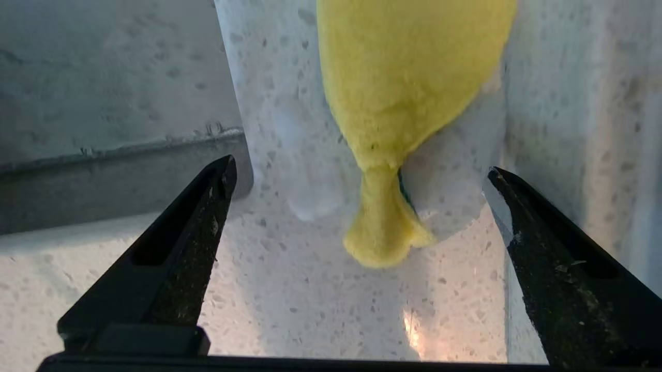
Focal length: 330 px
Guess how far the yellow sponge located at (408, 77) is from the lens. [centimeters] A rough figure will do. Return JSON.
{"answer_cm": 11}
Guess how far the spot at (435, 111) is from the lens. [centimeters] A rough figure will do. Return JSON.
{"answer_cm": 11}
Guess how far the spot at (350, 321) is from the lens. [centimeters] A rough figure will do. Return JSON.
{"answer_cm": 15}
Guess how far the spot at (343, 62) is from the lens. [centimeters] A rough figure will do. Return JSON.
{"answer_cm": 11}
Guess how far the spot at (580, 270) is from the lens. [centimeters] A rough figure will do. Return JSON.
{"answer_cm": 8}
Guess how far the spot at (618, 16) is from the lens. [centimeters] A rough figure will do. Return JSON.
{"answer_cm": 8}
